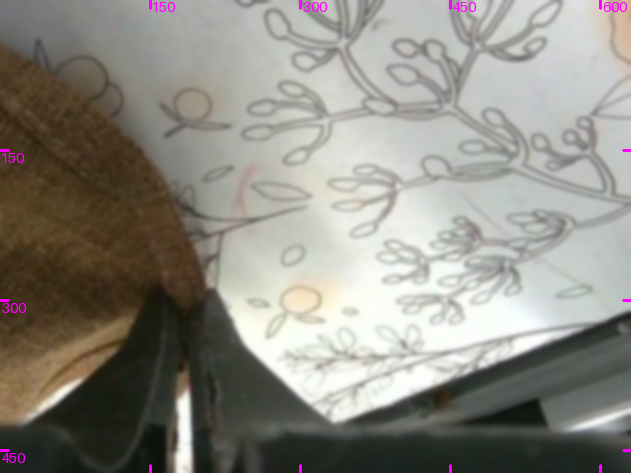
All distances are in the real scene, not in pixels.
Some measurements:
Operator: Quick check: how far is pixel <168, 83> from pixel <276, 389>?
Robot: approx. 0.060m
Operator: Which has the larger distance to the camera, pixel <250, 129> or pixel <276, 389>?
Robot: pixel <250, 129>
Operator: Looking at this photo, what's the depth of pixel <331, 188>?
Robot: approx. 0.140m
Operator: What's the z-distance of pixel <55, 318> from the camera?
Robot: approx. 0.139m
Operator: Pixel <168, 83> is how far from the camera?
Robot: approx. 0.122m
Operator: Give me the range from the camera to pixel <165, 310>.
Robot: approx. 0.125m
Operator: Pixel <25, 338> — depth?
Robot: approx. 0.137m
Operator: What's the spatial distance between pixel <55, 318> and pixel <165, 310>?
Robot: approx. 0.030m
